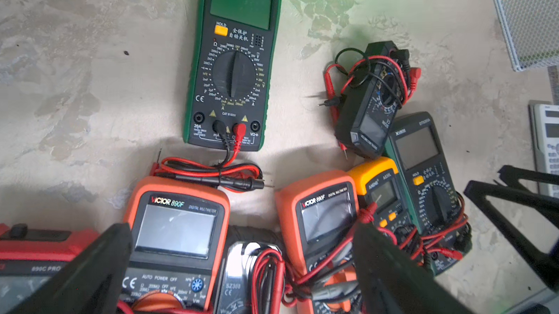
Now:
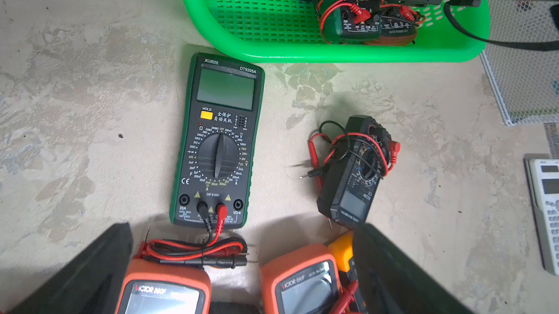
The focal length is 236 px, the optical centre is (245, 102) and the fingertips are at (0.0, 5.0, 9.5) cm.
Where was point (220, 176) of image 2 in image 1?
[237, 96]
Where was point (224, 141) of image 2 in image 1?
[240, 60]
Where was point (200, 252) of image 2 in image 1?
[217, 171]
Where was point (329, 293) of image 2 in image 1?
[347, 215]
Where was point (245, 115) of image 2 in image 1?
[261, 34]
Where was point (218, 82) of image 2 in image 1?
out of view
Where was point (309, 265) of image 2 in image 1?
[329, 185]
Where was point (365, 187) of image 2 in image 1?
[384, 114]
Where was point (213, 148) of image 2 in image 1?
[229, 66]
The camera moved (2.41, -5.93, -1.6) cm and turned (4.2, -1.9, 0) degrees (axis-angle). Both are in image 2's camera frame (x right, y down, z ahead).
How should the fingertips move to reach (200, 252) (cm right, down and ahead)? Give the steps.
Match in image 1: (217, 171)
Lens distortion: small, but non-square pixels can throw off triangulation
Depth ~ 22.1 cm
Right of the camera ~ -4.2 cm
Down from the camera ~ 13.2 cm
Offset = (right, down, depth) - fingertips = (-4.2, 13.2, 22.1) - (0.0, 5.0, 9.5) = (-4.2, 8.2, 12.6) cm
Between the fingers? no
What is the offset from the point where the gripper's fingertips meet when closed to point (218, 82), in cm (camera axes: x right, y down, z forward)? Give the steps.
Match in image 1: out of view, so can't triangulate
Depth ~ 25.6 cm
Right of the camera = (x - centre x) * depth / focal length = (218 - 245) * 25.6 / 236 = -2.9 cm
Down from the camera = (y - centre y) * depth / focal length = (82 - 102) * 25.6 / 236 = -2.2 cm
Offset = (right, down, depth) - fingertips = (-2.9, -2.2, 25.6) - (0.0, 5.0, 9.5) = (-2.9, -7.2, 16.1) cm
Between the fingers? no
